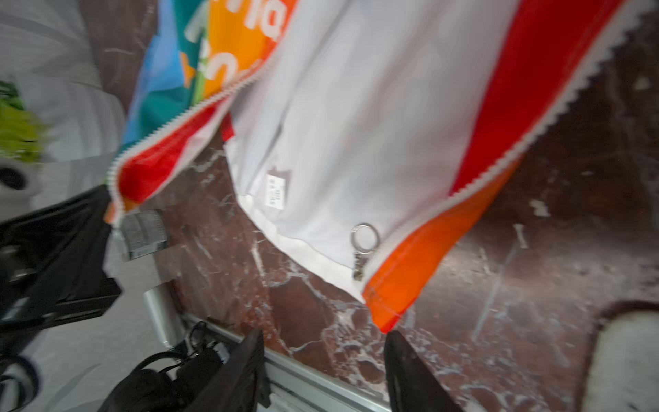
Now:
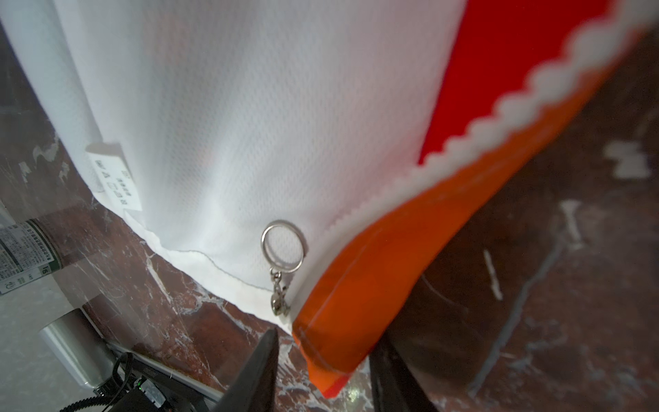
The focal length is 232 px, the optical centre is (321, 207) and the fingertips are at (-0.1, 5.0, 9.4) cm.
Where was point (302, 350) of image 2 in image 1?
[366, 307]
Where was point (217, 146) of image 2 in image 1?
[340, 178]
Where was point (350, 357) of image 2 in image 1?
[401, 304]
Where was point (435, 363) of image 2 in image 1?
[452, 315]
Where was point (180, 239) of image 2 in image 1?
[293, 230]
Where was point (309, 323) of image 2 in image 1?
[377, 287]
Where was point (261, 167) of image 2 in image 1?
[362, 192]
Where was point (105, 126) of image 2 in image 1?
[285, 160]
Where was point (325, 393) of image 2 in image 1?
[383, 329]
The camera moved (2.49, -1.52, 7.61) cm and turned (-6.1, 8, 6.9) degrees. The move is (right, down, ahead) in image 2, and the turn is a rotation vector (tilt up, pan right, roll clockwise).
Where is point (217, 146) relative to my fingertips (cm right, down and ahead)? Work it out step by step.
In image 1: (340, 178)
Lens distortion: small
Corrected for the turn = (340, 178) rotated by (6.1, -8, -6.9) degrees = (302, 152)
Disparity in x = 302 − 217 = 85 px
Pixels from centre = 302 − 321 = -19 px
Depth = (focal length × move right − pixels from centre × move ahead) / disparity = (232 × 2.49 − (-19) × 7.61) / 85 = (577.68 − (-144.59)) / 85 = 722.27 / 85 = 8.5 cm
Right of the camera = (x − centre x) × depth / focal length = (217 − 321) × 8.5 / 232 = -3.8 cm
Down from the camera = (y − centre y) × depth / focal length = (146 − 207) × 8.5 / 232 = -2.2 cm
From the fingertips = (right, down, depth) − fingertips = (-3.8, -2.2, 8.5) − (-0.1, 5.0, 9.4) = (-3.7, -7.2, -0.9) cm
Between the fingers? no
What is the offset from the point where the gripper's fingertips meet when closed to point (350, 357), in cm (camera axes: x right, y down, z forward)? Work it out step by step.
In image 1: (401, 304)
Lens distortion: small
Corrected for the turn = (401, 304) rotated by (6.1, -8, -6.9) degrees = (373, 265)
Disparity in y = 265 − 357 = -92 px
Pixels from centre = 265 − 207 = 58 px
Depth = (focal length × move down − pixels from centre × move ahead) / disparity = (232 × (-1.52) − 58 × 7.61) / (-92) = (-352.64 − 441.38) / (-92) = -794.02 / (-92) = 8.6 cm
Right of the camera ≈ 1.1 cm
Down from the camera ≈ 5.2 cm
From the fingertips = (right, down, depth) − fingertips = (1.1, 5.2, 8.6) − (-0.1, 5.0, 9.4) = (1.2, 0.2, -0.8) cm
Between the fingers? yes
